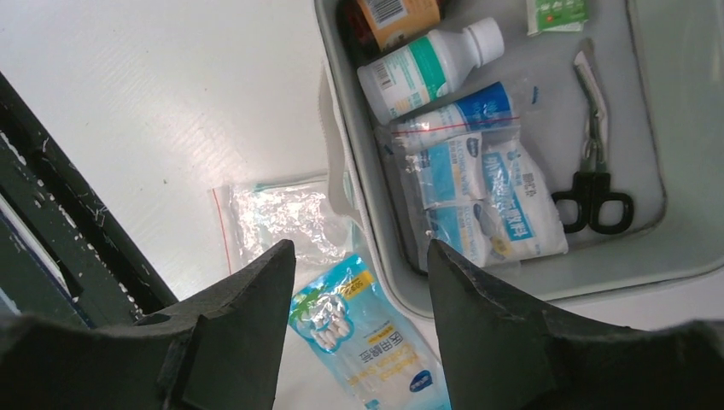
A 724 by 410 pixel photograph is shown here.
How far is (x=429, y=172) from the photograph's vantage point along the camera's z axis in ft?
0.89

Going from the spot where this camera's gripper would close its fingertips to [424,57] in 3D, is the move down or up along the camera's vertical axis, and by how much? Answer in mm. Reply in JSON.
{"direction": "up", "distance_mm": 117}

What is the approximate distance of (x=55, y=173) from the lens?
367 mm

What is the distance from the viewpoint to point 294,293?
33.7 centimetres

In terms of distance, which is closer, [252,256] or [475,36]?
[475,36]

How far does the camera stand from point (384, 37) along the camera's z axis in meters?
0.26

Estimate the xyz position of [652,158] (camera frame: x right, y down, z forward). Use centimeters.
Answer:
(21.6, -3.5, 27.2)

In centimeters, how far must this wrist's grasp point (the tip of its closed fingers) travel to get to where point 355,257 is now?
17.5

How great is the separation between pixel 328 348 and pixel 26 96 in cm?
38.1

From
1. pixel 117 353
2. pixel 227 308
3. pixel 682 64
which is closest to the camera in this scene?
pixel 117 353

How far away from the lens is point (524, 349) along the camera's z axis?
6.1 centimetres

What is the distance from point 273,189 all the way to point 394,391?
213 millimetres

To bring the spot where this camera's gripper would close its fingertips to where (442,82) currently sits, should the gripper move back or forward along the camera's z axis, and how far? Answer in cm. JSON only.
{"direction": "forward", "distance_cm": 10.2}

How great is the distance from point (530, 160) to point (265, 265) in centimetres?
22.8

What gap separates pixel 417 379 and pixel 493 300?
0.28m

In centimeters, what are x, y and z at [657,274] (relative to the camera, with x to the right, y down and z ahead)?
(17.5, 4.2, 21.8)

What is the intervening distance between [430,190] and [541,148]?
94 mm

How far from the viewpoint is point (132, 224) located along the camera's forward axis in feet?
1.18

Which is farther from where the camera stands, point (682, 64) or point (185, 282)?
point (185, 282)

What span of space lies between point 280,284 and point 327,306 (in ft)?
0.71

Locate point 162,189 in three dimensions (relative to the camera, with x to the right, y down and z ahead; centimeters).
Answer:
(-19.3, -1.5, 34.8)

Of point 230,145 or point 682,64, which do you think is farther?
point 230,145

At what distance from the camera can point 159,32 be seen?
0.33 metres

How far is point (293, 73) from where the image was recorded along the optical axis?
0.31 m

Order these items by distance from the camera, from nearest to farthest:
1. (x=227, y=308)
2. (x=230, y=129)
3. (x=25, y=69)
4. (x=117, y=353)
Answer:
(x=117, y=353) < (x=227, y=308) < (x=230, y=129) < (x=25, y=69)

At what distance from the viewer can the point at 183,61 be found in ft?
1.07

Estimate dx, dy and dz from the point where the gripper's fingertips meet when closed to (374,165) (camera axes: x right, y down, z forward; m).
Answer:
(0.008, -0.046, 0.119)
